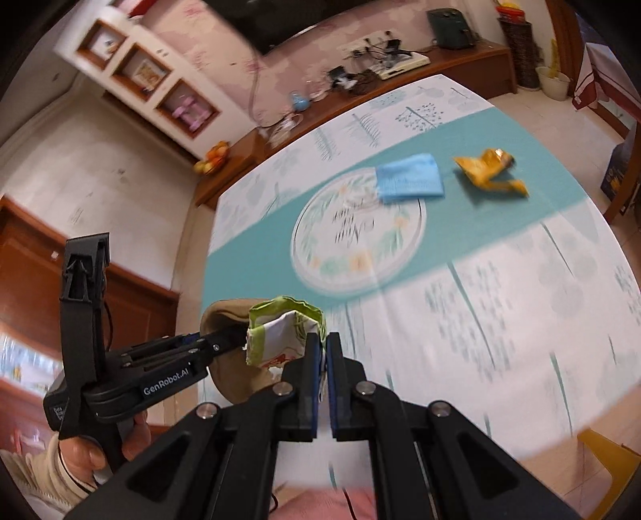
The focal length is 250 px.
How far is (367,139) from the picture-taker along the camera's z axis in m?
0.388

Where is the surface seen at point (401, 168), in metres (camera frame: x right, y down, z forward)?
(0.102, -0.137, 0.282)

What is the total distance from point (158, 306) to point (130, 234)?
729mm

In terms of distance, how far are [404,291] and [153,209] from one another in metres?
2.651

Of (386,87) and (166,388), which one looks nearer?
(166,388)

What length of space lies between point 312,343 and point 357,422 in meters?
0.045

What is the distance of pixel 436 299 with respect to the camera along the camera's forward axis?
0.747 ft

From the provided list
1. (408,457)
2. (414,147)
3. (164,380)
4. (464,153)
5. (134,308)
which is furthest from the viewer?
(134,308)

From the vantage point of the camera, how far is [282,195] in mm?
448

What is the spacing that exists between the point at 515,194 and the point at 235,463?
13.04 inches

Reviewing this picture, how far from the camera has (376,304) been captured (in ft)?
0.861

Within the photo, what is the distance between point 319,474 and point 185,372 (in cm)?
20.6

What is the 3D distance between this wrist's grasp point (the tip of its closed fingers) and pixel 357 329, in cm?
14.1

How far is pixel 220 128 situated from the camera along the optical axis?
1278 mm

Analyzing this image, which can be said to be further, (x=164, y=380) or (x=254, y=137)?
(x=254, y=137)

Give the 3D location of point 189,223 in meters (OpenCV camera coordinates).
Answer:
(-1.476, -0.584, 2.417)

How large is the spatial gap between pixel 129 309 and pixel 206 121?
5.344 ft

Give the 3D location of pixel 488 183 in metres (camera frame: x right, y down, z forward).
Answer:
(0.186, -0.103, 0.214)

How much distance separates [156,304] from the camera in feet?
6.180

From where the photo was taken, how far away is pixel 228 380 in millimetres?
191

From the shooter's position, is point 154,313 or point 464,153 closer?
point 464,153

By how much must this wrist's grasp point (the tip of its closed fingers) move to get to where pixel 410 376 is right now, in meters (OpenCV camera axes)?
(0.085, 0.061, 0.082)

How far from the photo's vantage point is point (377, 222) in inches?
11.99

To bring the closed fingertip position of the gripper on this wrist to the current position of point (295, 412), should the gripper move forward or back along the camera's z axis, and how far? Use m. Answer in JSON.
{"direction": "back", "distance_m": 0.060}

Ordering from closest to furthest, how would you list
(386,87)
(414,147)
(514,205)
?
(514,205)
(414,147)
(386,87)

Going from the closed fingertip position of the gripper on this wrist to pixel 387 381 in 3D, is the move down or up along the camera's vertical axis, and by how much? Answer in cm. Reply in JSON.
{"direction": "down", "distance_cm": 6.9}

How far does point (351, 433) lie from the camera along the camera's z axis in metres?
0.061
